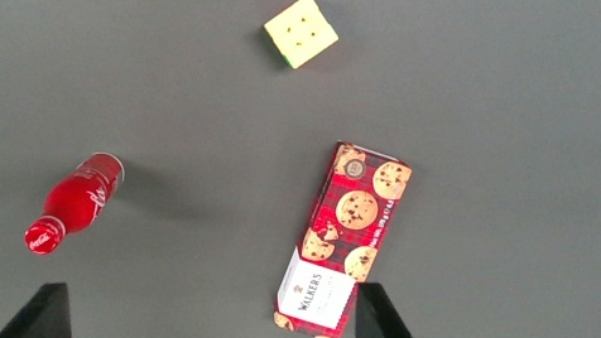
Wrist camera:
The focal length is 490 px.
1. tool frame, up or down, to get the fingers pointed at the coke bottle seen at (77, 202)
Down
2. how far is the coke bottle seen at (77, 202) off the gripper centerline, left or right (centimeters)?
Left: 14.7 centimeters
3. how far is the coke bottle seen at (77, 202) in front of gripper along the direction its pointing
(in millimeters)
309 millimeters
